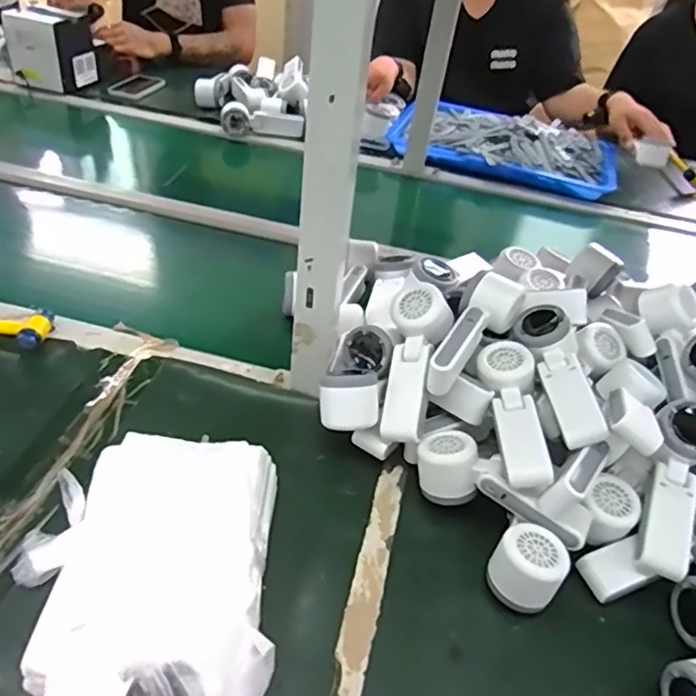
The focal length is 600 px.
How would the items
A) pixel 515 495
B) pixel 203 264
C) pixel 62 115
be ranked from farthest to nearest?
pixel 203 264 > pixel 62 115 > pixel 515 495

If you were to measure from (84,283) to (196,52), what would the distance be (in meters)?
1.178

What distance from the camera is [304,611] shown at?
51.2 centimetres

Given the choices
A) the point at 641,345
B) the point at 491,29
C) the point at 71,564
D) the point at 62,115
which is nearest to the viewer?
the point at 71,564

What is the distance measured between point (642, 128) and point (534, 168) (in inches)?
10.83

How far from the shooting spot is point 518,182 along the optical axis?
1.198 meters

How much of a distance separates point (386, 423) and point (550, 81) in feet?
4.601

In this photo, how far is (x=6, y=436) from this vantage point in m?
0.612

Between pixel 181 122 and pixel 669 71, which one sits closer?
pixel 181 122

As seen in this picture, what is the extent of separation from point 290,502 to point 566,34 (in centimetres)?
150.4

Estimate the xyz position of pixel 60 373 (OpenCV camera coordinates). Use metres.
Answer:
(-0.327, 0.029, 0.686)

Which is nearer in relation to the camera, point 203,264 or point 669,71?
point 669,71

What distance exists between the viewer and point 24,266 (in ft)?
7.043

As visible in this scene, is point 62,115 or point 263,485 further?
point 62,115

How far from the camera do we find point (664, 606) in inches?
21.11

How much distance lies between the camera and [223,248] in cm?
265.2

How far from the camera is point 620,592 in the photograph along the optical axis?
535mm

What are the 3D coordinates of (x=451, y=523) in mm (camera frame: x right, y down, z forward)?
(100, 171, 585)

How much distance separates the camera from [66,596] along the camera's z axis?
0.441 m

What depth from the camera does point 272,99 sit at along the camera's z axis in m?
1.277

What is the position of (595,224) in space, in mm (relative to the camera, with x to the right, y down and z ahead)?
(502, -250, 1222)

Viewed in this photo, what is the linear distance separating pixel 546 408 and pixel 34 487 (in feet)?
1.642

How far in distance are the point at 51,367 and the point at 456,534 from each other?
0.487m
